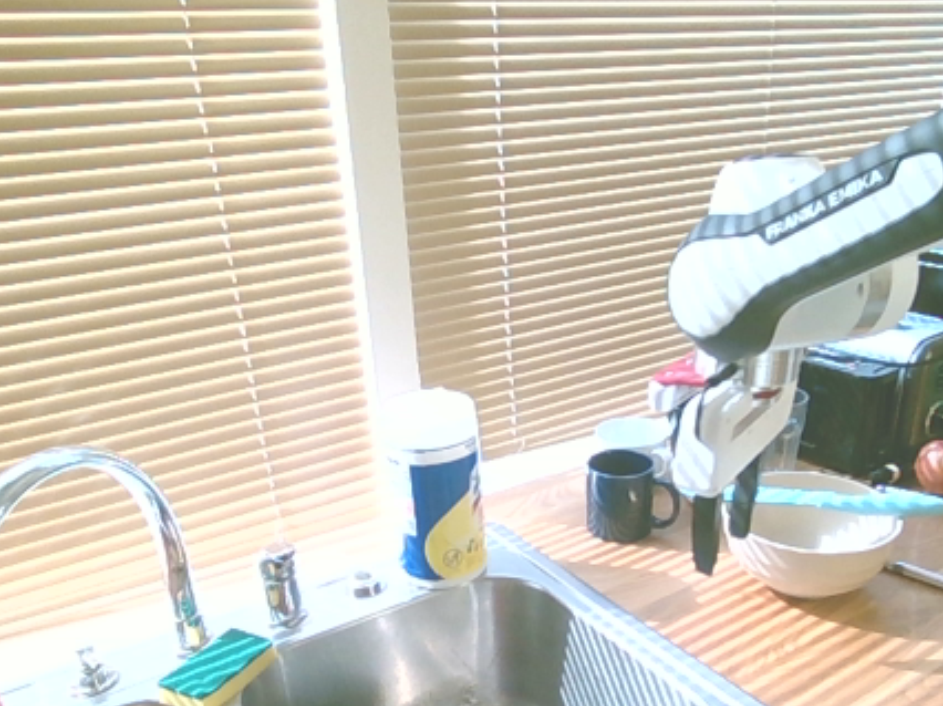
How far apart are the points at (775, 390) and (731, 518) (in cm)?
16.1
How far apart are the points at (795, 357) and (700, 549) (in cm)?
18.4
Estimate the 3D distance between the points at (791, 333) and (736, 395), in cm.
11.6
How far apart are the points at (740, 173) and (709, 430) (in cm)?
19.6
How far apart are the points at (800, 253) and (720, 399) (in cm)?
19.0
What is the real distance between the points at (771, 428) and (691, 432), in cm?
14.6
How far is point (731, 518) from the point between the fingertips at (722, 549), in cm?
4.3
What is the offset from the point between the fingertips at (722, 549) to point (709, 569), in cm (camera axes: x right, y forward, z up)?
-2.3, -4.0, -1.3
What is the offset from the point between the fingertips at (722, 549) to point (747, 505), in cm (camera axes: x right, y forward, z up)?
2.7, 1.5, 4.0
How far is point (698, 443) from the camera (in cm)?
69.0
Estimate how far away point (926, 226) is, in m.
0.451
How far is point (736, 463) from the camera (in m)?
0.731
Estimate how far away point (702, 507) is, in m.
0.750
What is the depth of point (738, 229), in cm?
55.5
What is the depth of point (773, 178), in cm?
65.2
